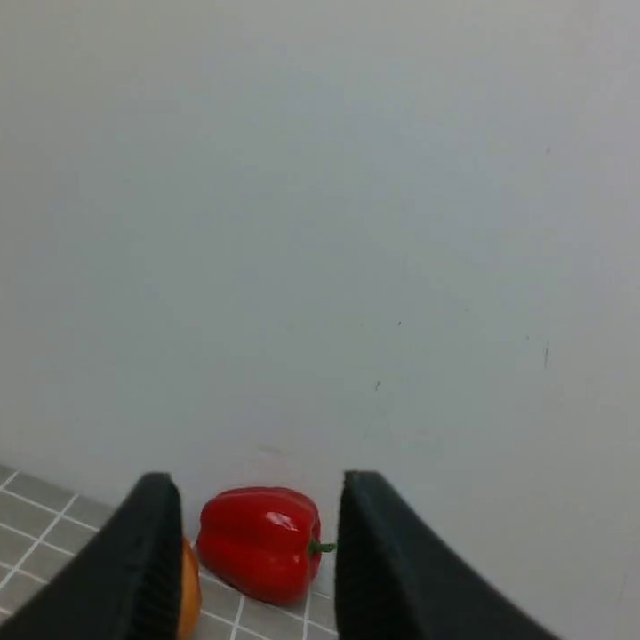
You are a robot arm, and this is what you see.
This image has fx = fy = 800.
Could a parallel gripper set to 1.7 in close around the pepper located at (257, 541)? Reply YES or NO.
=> NO
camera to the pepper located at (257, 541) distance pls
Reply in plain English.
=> Approximately 20.6 in.
